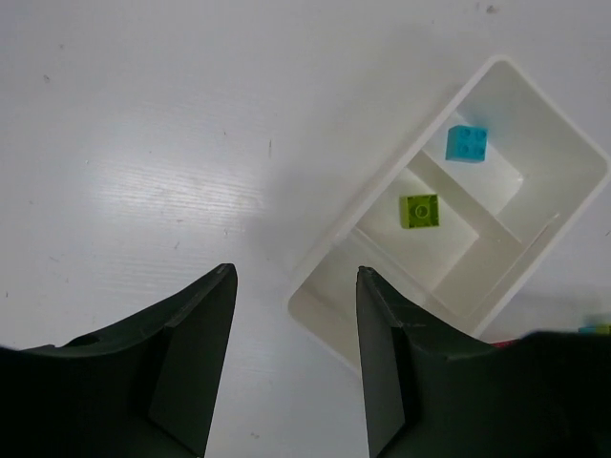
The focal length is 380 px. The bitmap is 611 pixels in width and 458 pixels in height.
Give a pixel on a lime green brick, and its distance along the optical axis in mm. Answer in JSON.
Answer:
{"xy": [420, 211], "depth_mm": 363}

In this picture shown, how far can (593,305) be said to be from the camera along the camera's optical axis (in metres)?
0.410

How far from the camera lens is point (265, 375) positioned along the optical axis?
384 mm

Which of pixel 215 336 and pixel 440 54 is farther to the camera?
pixel 440 54

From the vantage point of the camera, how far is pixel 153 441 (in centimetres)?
7.8

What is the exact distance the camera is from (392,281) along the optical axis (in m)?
0.381

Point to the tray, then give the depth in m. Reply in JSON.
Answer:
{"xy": [383, 180], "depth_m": 0.286}

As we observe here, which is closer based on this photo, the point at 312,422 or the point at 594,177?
the point at 594,177

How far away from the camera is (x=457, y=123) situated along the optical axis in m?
0.379

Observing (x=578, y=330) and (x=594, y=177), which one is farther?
(x=578, y=330)

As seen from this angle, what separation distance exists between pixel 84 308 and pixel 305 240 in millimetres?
226

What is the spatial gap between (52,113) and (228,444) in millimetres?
369

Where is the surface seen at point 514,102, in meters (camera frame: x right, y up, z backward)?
(0.177, 0.110, -0.315)

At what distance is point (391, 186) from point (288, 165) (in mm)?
105

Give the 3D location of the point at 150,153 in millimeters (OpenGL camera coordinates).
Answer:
(-149, 76, -358)

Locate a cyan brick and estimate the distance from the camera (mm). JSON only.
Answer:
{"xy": [467, 143], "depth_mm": 360}

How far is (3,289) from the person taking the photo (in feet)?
1.167

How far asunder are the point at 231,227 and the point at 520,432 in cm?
34.8

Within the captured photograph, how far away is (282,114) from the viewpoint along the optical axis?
14.40 inches

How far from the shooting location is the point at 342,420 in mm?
395
